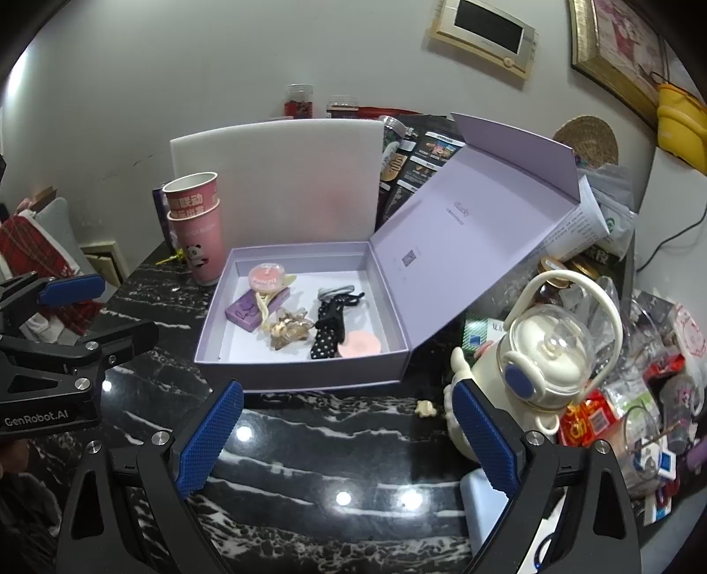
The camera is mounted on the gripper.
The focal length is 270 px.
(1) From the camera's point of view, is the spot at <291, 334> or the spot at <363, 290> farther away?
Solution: spot at <363, 290>
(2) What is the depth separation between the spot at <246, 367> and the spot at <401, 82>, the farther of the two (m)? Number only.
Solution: 0.174
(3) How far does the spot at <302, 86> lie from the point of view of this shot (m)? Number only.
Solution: 0.414
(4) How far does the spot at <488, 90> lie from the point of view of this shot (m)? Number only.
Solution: 0.402
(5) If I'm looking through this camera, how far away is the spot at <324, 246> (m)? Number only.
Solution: 0.424
